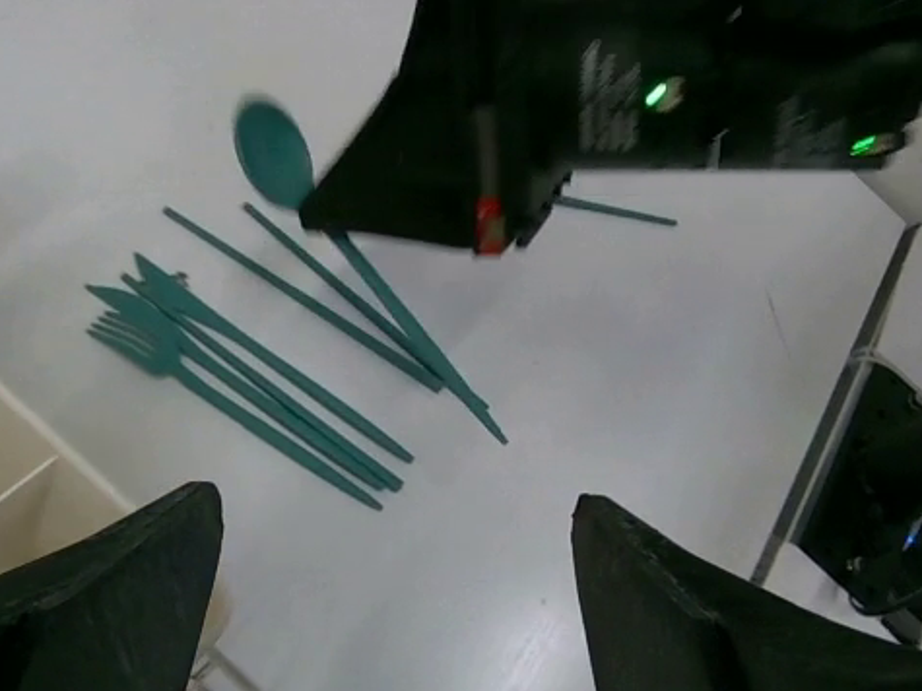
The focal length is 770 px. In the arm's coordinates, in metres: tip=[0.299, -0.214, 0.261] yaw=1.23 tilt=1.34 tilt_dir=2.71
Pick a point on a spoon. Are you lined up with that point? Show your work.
Spoon: pixel (274, 154)
Spot straight below the gripper: (229, 661)
Gap right in the picture: about -0.022 m (measured parallel to the ground, though from here the point appears right of the landing spot)
Gap up in the picture: about 0.175 m
Picture right, in the arm's axes = (cos(yaw), sin(yaw)) = (cos(1.23), sin(1.23)) = (0.334, 0.942)
Picture up, in the arm's axes = (-sin(yaw), cos(yaw)) = (-0.942, 0.334)
Move = gap right * picture right + gap up * picture up = -0.022 * (0.334, 0.942) + 0.175 * (-0.942, 0.334) = (-0.172, 0.038) m
Goal = tip + move = (0.299, -0.214) + (-0.172, 0.038) = (0.127, -0.176) m
Distance to move = sqrt((-0.172)^2 + 0.038^2) = 0.176 m
Lined up (within 0.02 m)? 0.176 >= 0.02, so no
